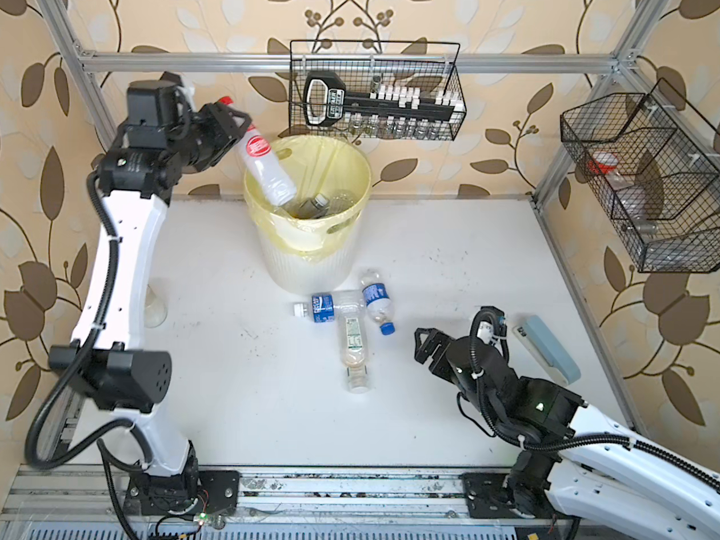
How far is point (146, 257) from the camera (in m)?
0.473
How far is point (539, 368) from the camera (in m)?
0.904
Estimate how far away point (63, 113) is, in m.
0.920
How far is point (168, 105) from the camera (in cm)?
53.8
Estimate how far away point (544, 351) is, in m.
0.881
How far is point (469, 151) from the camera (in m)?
1.135
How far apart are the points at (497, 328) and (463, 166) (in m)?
0.627
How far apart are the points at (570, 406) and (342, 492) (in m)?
0.432
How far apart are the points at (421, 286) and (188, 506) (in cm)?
66.9
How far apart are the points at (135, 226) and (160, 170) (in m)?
0.075
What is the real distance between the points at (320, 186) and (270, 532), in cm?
71.4
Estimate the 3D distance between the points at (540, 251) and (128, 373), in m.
1.047
